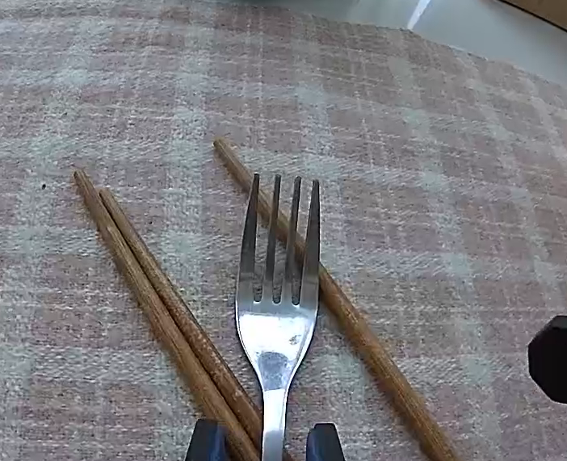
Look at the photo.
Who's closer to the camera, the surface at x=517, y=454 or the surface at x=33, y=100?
surface at x=517, y=454
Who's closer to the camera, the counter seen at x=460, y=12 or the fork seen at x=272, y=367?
fork
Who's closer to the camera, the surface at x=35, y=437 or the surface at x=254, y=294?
surface at x=35, y=437
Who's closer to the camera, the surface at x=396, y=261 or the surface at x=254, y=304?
surface at x=254, y=304
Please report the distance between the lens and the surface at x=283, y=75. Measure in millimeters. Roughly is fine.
208
